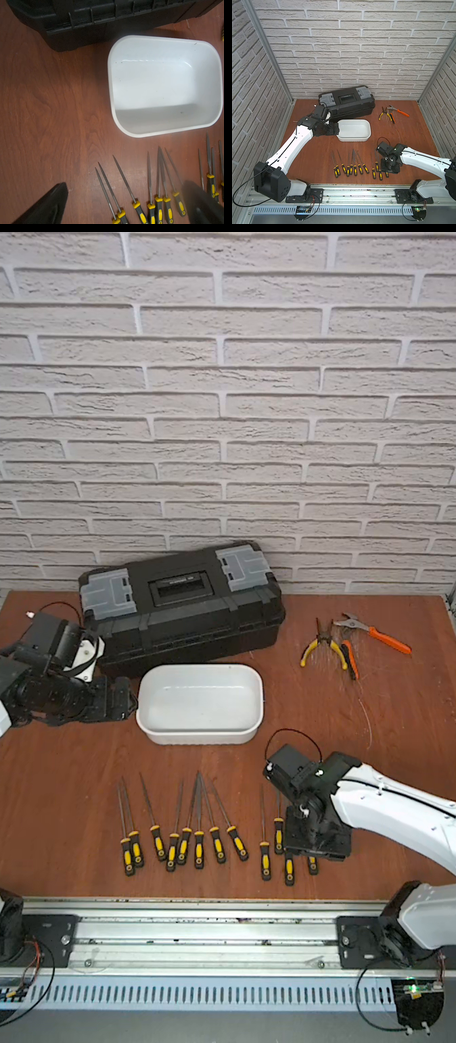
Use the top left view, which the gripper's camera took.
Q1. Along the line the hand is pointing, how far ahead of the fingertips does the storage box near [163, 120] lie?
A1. 0.196 m

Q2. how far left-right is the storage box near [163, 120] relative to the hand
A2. 0.087 m to the right

